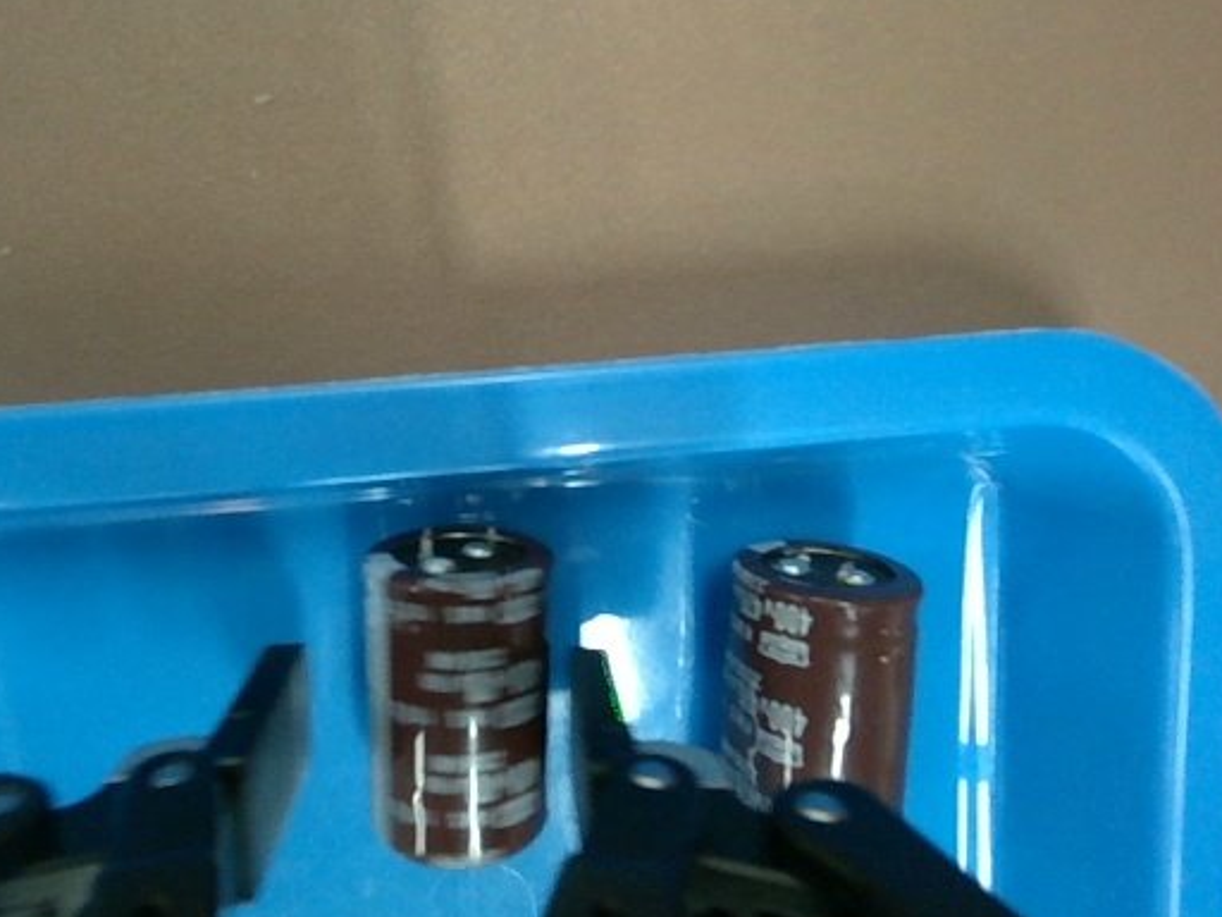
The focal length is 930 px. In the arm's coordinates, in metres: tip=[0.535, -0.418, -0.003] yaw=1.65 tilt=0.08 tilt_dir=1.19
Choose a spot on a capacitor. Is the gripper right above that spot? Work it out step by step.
Capacitor: pixel (464, 722)
Spot straight below the gripper: (434, 732)
Offset right in the picture ~ 0.005 m
Offset up in the picture ~ 0.014 m
Picture right, in the arm's axes = (cos(yaw), sin(yaw)) = (cos(1.65), sin(1.65)) = (-0.079, 0.997)
Picture up, in the arm's axes = (-sin(yaw), cos(yaw)) = (-0.997, -0.079)
Move = offset right * picture right + offset up * picture up = 0.005 * (-0.079, 0.997) + 0.014 * (-0.997, -0.079) = (-0.014, 0.004) m
Goal = tip + move = (0.535, -0.418) + (-0.014, 0.004) = (0.521, -0.414) m
Distance to move = sqrt((-0.014)**2 + 0.004**2) = 0.015 m
Lined up (within 0.02 m)? 0.015 < 0.02, so yes
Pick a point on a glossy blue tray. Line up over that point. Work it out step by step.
Glossy blue tray: pixel (1056, 421)
Spot straight below the gripper: (434, 732)
Offset right in the picture ~ 0.092 m
Offset up in the picture ~ 0.058 m
Picture right, in the arm's axes = (cos(yaw), sin(yaw)) = (cos(1.65), sin(1.65)) = (-0.079, 0.997)
Picture up, in the arm's axes = (-sin(yaw), cos(yaw)) = (-0.997, -0.079)
Move = offset right * picture right + offset up * picture up = 0.092 * (-0.079, 0.997) + 0.058 * (-0.997, -0.079) = (-0.065, 0.087) m
Goal = tip + move = (0.535, -0.418) + (-0.065, 0.087) = (0.470, -0.331) m
Distance to move = sqrt((-0.065)**2 + 0.087**2) = 0.109 m
Already lined up (within 0.02 m)? 0.109 >= 0.02, so no
